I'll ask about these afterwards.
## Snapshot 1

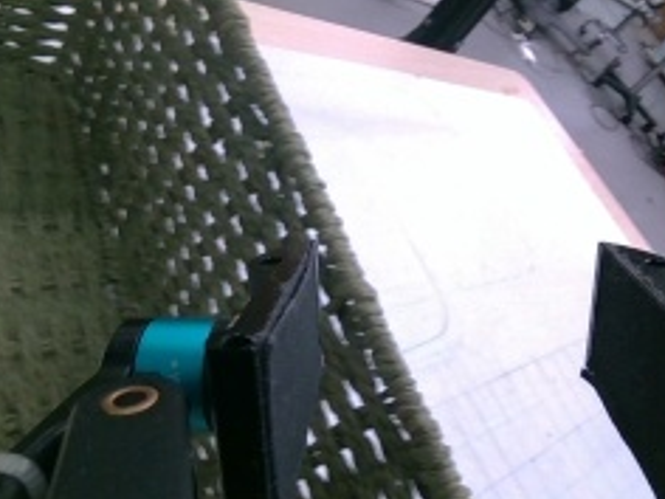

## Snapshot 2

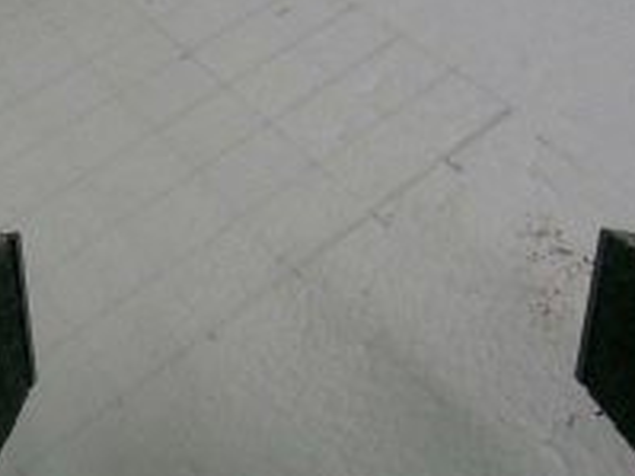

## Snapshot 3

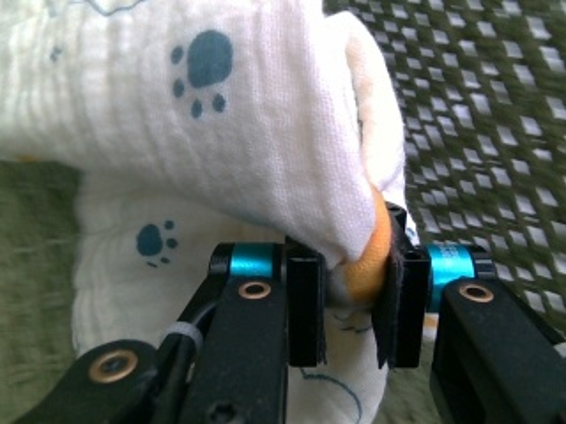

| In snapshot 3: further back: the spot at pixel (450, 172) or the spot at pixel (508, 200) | The spot at pixel (450, 172) |
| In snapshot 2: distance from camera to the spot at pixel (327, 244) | 6 inches |
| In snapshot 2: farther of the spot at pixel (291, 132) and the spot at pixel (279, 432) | The spot at pixel (291, 132) |
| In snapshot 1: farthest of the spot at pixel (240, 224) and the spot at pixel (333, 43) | The spot at pixel (333, 43) |
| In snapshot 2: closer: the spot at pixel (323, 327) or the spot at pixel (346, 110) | The spot at pixel (323, 327) |
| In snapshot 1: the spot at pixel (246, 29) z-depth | 7 inches |
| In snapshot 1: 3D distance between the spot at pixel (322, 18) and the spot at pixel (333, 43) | 61 inches |
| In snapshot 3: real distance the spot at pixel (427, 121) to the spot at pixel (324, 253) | 5 inches |
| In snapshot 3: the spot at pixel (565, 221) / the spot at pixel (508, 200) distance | 1 inch |
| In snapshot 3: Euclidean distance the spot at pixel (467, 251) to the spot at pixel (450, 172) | 4 inches |
